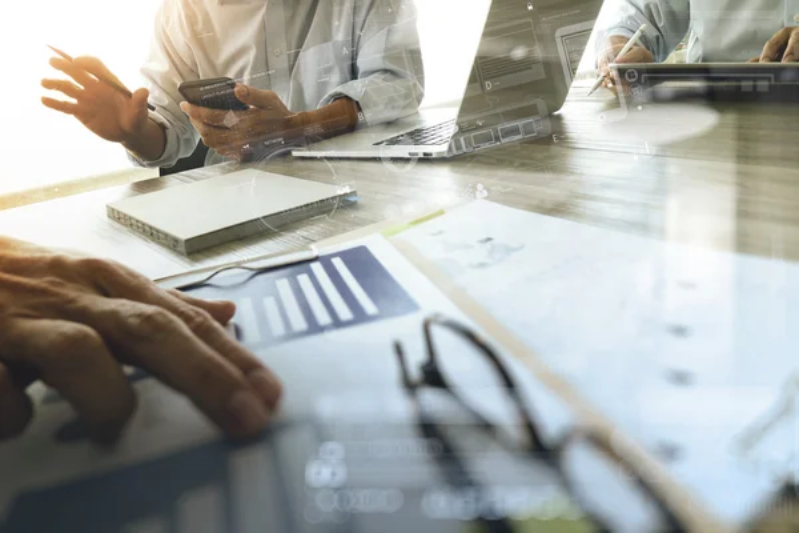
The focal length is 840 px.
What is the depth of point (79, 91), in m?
0.863
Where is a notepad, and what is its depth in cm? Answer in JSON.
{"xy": [227, 207], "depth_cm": 86.2}
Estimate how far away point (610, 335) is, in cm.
56.8
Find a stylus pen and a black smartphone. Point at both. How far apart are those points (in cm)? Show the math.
Stylus pen: pixel (101, 77), depth ≈ 89.2 cm
Black smartphone: pixel (212, 93), depth ≈ 100.9 cm
Offset across the image ≈ 9.1 cm
Depth offset = 100.9 - 89.2 = 11.7 cm
Distance = sqrt(offset across the image^2 + depth offset^2) = sqrt(9.1^2 + 11.7^2) = 14.8 cm
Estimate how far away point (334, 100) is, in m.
1.113
